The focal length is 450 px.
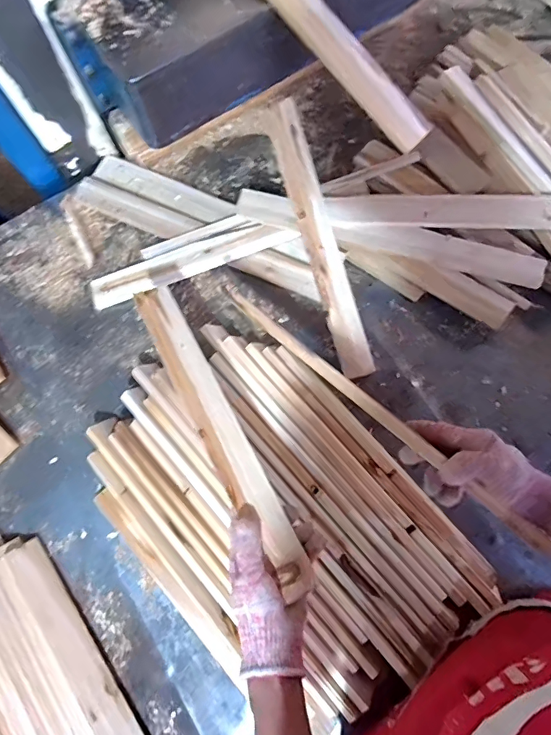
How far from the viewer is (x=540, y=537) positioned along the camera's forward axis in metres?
0.45

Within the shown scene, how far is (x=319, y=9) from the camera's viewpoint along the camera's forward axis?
1.938ft

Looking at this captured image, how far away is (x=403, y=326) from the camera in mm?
733

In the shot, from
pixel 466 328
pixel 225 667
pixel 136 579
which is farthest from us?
pixel 466 328

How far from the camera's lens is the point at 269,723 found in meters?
0.39

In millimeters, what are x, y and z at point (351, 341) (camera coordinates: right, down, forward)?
(118, -41, 702)

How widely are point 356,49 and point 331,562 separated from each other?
69.0cm

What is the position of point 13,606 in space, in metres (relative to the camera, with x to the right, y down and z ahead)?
(-0.358, 0.327, 0.613)

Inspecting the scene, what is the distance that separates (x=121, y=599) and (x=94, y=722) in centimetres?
14.0

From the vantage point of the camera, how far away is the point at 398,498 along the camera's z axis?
62.0cm

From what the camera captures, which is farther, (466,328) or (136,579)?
(466,328)

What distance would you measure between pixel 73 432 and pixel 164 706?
1.338 ft

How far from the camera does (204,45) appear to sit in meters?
0.59

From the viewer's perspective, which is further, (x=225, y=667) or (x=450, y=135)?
(x=450, y=135)

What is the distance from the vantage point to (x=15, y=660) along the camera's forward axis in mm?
596

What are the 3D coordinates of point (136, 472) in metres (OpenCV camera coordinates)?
(-0.202, 0.152, 0.649)

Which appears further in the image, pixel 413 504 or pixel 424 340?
pixel 424 340

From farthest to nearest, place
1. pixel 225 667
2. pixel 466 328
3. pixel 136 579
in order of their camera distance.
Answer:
pixel 466 328, pixel 136 579, pixel 225 667

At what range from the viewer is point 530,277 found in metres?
0.67

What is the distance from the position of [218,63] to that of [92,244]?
0.36 metres

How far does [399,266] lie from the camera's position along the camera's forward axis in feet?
2.36

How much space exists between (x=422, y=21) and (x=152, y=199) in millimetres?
659

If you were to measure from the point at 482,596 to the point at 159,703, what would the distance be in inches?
17.90
